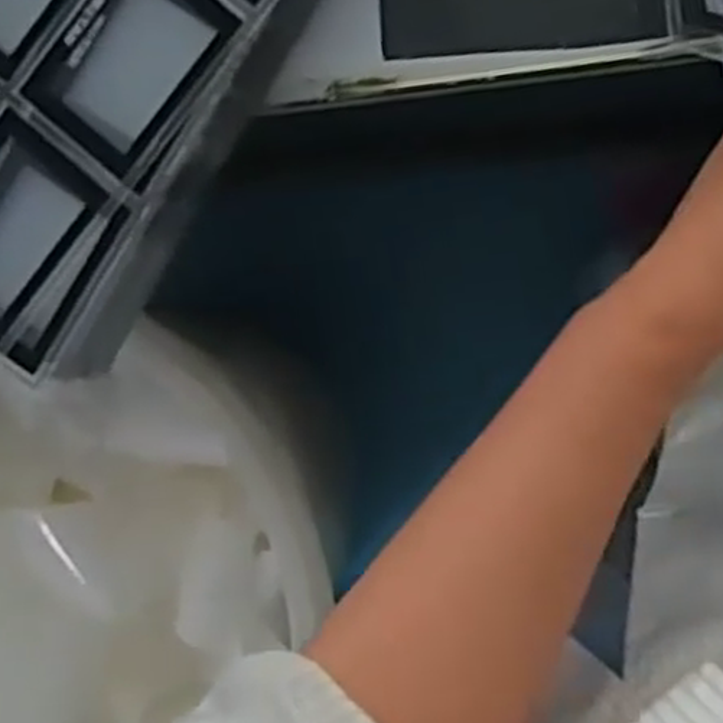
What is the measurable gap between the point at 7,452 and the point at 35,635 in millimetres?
179

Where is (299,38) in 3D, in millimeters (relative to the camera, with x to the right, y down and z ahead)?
(-29, -151, 490)

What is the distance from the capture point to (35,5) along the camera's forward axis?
45.2 centimetres

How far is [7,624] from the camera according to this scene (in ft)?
3.172

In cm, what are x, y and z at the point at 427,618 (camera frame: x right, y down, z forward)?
(2.1, 8.0, 35.5)

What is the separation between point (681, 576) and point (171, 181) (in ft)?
0.872

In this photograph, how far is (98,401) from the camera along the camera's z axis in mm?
891

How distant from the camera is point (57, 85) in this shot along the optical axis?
45.4cm

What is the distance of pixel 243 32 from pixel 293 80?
0.188 feet

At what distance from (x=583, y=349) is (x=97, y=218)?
21.6 cm

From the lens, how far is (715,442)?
1.767 ft

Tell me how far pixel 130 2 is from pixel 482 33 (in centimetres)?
16.2

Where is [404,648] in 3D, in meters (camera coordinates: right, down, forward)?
(0.013, 0.088, 0.354)

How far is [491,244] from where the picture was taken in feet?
3.047

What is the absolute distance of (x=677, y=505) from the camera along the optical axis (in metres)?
0.504

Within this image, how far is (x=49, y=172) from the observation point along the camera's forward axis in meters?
0.460

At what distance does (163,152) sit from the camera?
452 millimetres
